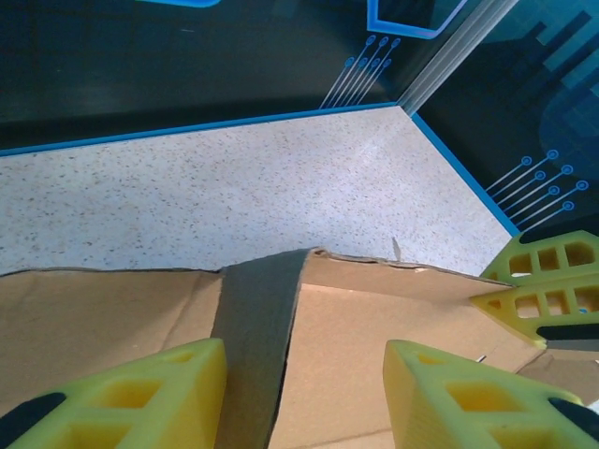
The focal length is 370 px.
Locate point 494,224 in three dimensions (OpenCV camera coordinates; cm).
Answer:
(36.8, 0.2, 68.2)

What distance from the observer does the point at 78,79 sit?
1.056 feet

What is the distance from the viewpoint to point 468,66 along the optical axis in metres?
0.718

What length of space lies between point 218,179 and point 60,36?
19.3 centimetres

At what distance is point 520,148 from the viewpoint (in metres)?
0.696

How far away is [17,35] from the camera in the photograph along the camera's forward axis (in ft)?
0.873

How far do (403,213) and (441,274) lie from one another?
432 millimetres

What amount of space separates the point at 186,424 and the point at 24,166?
0.351m

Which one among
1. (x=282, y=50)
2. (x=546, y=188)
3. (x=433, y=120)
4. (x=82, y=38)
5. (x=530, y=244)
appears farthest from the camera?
(x=433, y=120)

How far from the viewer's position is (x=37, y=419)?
0.056m

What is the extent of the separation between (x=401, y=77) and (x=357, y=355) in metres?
0.647

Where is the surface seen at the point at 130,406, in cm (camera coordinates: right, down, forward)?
(-3.3, 3.6, 7.1)

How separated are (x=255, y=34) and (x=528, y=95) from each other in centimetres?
53.7

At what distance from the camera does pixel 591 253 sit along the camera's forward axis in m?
0.150

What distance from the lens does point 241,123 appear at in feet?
1.657

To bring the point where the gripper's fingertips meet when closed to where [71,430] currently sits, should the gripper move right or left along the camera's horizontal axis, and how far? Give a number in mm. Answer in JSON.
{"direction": "left", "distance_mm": 37}

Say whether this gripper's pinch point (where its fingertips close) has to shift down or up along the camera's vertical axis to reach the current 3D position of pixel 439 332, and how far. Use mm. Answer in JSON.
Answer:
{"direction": "down", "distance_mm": 32}

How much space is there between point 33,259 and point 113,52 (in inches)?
7.46

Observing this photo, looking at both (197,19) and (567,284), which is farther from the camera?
(197,19)

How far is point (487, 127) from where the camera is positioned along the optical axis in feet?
2.382

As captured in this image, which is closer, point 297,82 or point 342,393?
point 342,393

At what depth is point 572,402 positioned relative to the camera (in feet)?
0.198

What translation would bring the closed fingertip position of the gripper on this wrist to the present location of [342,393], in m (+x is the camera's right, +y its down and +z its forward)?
(0.027, 0.079, 0.149)

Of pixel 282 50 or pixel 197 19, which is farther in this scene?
pixel 282 50

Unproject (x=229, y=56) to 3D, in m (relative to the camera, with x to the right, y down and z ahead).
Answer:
(-0.078, -0.189, 0.408)

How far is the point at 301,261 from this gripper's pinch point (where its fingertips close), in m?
0.025

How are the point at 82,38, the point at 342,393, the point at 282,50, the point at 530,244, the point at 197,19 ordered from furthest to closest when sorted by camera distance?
the point at 282,50 → the point at 197,19 → the point at 82,38 → the point at 342,393 → the point at 530,244
